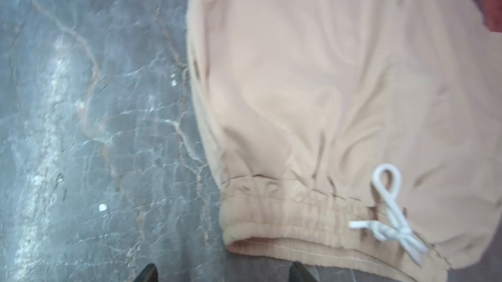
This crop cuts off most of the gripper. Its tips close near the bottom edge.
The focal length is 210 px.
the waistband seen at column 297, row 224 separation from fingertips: 99 mm
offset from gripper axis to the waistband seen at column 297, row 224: right 64 mm, down 35 mm
